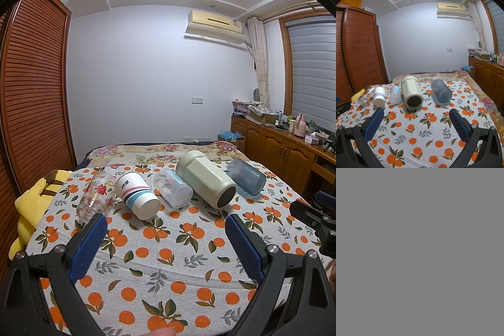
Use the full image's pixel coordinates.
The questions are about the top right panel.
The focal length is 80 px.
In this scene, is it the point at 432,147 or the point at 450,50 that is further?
the point at 450,50

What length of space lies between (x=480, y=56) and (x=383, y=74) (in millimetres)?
2029

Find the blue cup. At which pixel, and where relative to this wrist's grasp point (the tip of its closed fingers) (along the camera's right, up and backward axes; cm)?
(441, 90), offset (8.4, 1.5, -15.7)

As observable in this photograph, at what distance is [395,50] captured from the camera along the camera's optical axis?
2.099 meters

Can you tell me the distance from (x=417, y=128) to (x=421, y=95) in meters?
0.115

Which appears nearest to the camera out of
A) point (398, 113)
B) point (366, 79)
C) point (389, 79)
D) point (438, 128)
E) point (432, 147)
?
point (432, 147)

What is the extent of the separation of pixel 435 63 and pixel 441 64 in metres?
0.163

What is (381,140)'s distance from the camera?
0.535 ft

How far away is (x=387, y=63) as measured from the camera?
2.301 metres

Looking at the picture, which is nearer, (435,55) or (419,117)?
(419,117)

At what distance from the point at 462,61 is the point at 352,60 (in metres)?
2.440

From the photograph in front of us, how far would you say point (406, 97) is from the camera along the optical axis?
264 millimetres

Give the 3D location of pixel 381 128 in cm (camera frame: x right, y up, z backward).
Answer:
(-12.2, -14.4, -20.5)

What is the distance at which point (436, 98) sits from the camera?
1.102 ft

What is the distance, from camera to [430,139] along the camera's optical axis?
168 mm

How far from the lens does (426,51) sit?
2034 millimetres

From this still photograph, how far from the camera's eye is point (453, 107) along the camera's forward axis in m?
0.266

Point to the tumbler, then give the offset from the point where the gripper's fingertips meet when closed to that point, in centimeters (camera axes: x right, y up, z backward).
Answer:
(412, 93), offset (-2.1, 0.8, -13.6)

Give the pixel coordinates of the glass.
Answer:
[366, 97]

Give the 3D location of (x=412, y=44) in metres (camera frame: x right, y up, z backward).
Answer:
(-0.209, 1.088, -1.986)
